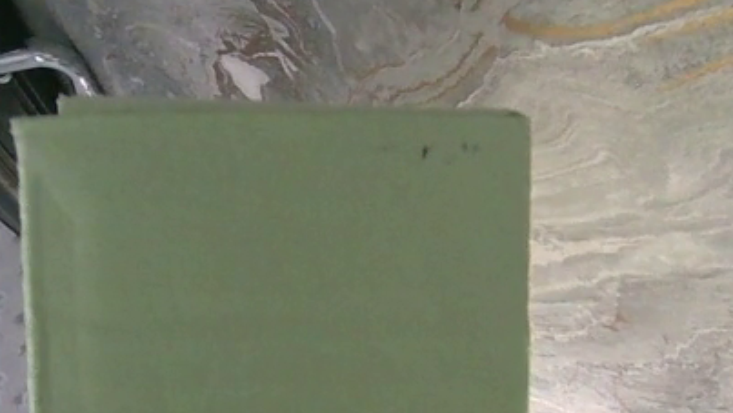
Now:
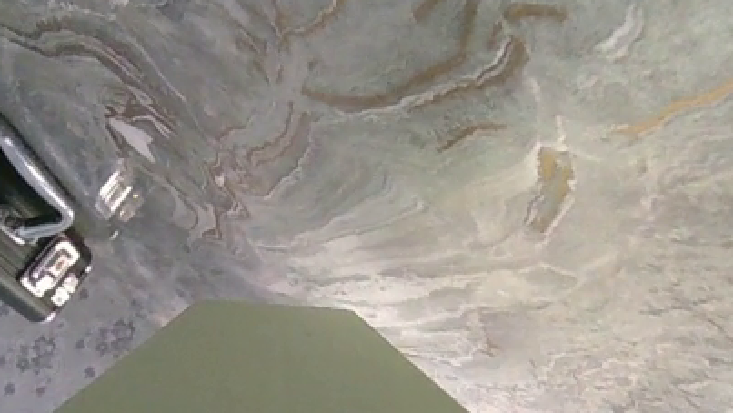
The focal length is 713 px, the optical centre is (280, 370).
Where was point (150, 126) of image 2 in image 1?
[273, 64]
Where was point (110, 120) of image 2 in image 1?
[221, 58]
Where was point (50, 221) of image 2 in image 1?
hidden
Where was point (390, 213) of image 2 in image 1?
[554, 166]
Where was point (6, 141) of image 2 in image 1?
[80, 80]
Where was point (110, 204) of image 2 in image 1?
hidden
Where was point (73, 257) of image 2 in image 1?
hidden
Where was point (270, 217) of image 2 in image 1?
hidden
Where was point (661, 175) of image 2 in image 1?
out of view
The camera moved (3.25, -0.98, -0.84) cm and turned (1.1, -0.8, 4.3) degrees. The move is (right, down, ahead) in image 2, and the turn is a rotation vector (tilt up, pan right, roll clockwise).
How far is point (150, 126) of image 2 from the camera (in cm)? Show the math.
Match in image 1: (273, 64)
Lens distortion: small
Without the rotation = (273, 64) rotated by (-1.1, 0.8, -4.3) degrees = (261, 81)
Parallax in x = 261 - 150 = 111 px
Pixels from centre = 261 - 280 = -19 px
Depth = (focal length * move right - pixels from centre * move ahead) / parallax = (713 * 3.25 - (-19) * (-0.84)) / 111 = (2317.25 - 15.96) / 111 = 2301.29 / 111 = 20.7 cm
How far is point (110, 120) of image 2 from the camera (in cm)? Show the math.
Match in image 1: (221, 58)
Lens distortion: small
Without the rotation = (221, 58) rotated by (-1.1, 0.8, -4.3) degrees = (209, 79)
Parallax in x = 209 - 110 = 99 px
Pixels from centre = 209 - 280 = -71 px
Depth = (focal length * move right - pixels from centre * move ahead) / parallax = (713 * 3.25 - (-71) * (-0.84)) / 99 = (2317.25 - 59.64) / 99 = 2257.61 / 99 = 22.8 cm
